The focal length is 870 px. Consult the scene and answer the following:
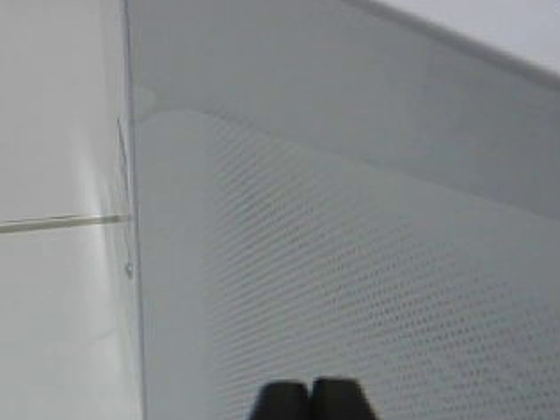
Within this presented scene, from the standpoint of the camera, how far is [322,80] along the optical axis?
0.616 ft

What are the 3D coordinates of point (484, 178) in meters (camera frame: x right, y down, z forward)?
(0.037, -0.006, 0.159)

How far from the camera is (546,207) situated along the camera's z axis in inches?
5.88

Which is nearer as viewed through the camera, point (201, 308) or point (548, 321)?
point (548, 321)

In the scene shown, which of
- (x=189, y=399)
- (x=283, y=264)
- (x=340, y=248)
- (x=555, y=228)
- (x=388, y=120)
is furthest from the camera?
(x=189, y=399)

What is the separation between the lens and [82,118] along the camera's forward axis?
2.293 feet

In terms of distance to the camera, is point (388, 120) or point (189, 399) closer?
point (388, 120)

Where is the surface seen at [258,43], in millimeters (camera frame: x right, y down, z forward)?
(-5, -38, 202)

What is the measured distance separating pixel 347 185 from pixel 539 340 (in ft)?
0.180

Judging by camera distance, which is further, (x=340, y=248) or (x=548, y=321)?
(x=340, y=248)

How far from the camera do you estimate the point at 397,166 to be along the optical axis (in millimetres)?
177

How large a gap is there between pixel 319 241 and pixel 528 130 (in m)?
0.071

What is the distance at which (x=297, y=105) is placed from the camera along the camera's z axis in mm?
197

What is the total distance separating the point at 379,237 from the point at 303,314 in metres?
0.043

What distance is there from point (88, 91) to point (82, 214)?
7.64 inches

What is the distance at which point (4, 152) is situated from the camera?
648 millimetres

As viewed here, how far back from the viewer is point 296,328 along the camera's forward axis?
22.8 centimetres

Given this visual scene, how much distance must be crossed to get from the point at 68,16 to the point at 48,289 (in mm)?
453

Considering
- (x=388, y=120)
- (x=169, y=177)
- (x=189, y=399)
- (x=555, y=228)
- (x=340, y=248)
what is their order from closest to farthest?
(x=555, y=228), (x=388, y=120), (x=340, y=248), (x=169, y=177), (x=189, y=399)

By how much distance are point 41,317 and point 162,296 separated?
8.65 inches

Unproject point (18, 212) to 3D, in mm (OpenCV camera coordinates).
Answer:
(-170, 2, 578)

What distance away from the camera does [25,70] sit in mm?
769

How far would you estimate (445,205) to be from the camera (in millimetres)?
169
